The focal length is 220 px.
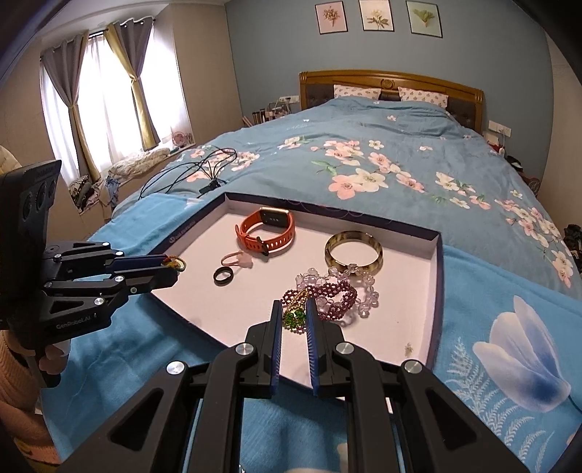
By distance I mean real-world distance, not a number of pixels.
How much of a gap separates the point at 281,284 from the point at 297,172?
1.226 ft

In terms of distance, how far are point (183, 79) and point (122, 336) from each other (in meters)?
2.576

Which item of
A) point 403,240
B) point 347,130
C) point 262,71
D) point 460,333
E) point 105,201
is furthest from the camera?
point 262,71

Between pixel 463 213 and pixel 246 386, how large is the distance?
0.548 meters

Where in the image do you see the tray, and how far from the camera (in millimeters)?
[439,291], 156 millimeters

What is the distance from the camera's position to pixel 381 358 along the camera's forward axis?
0.147 metres

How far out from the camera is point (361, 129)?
871 millimetres

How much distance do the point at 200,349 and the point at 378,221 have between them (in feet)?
0.718

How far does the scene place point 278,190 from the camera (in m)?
0.488

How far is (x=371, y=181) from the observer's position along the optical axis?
475 millimetres

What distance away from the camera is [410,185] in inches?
19.45

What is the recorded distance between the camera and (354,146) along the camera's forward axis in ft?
2.186

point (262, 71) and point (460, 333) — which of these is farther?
point (262, 71)

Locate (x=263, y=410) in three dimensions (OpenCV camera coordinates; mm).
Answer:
(-20, 112, 128)

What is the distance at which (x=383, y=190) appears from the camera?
449mm

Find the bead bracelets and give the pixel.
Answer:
(334, 298)

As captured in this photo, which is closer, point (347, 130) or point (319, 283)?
point (319, 283)

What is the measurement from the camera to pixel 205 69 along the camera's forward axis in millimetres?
1753

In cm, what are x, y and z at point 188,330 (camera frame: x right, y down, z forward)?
(-9.6, 7.3, 18.2)
